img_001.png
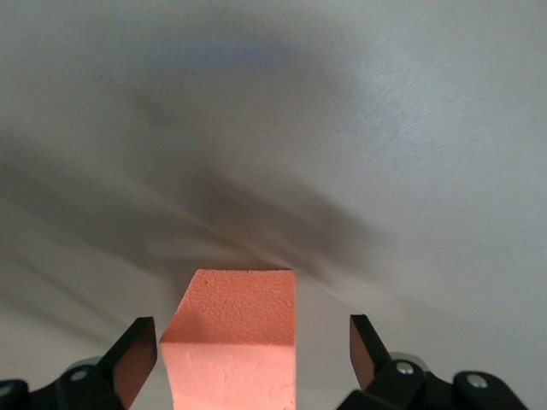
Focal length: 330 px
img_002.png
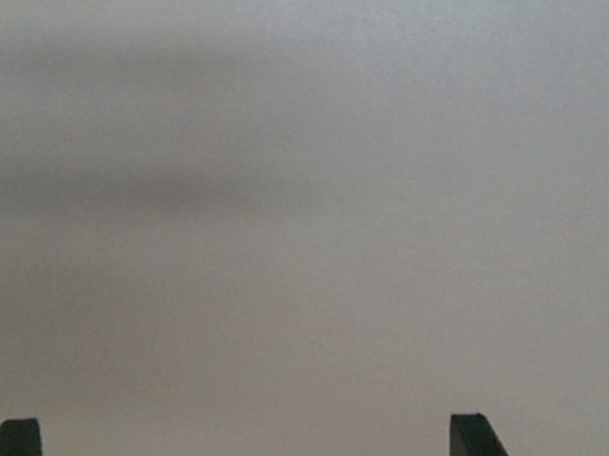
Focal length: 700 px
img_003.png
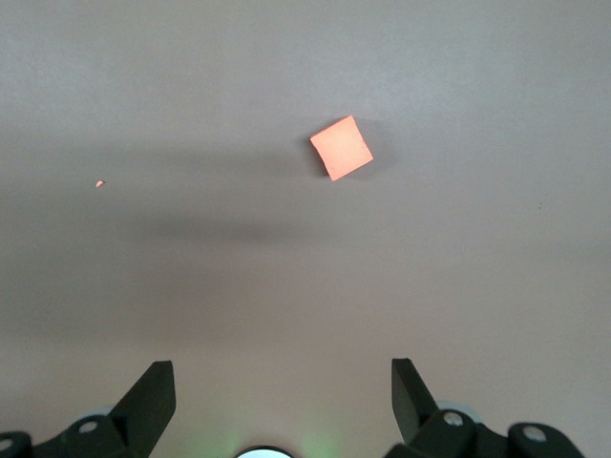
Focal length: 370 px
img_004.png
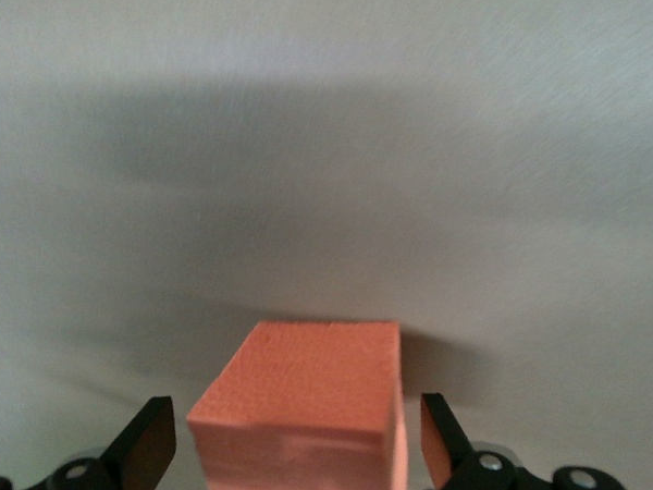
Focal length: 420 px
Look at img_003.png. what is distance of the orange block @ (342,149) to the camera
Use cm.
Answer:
49.8
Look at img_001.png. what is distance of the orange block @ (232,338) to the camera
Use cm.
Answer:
13.4
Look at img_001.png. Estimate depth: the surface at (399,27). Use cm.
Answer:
14.2
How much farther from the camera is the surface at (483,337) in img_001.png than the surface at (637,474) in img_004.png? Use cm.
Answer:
3.6
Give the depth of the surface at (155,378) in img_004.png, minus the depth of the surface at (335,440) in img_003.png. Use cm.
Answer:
-46.1
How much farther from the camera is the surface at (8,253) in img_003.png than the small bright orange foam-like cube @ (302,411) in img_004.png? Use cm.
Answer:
45.4
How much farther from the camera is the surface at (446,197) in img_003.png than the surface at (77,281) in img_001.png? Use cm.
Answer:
33.4
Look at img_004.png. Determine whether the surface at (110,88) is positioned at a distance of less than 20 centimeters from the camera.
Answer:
yes
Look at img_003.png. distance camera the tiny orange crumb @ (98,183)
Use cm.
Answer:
54.5
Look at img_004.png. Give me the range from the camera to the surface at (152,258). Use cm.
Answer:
18.1
